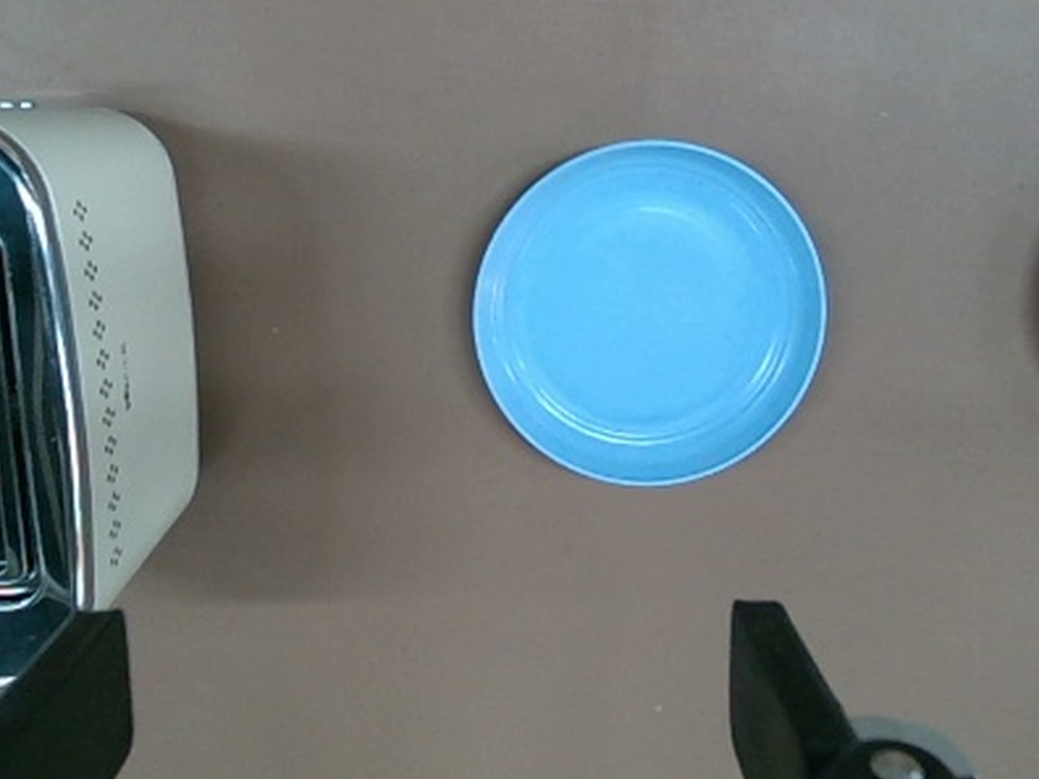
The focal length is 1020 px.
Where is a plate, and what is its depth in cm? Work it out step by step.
Location: (646, 287)
Opposite edges: (473, 313), (825, 313)
Size in pixels = 825 - 473 = 352 px
True size ≈ 20.0 cm
Depth = focal length * true size / size in pixels = 1020 * 20.0 / 352 = 58.0 cm
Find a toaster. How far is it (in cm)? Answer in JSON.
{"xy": [1, 234], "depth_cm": 40.3}
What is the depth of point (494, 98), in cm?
57.5
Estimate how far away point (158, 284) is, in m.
0.52
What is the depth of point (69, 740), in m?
0.13
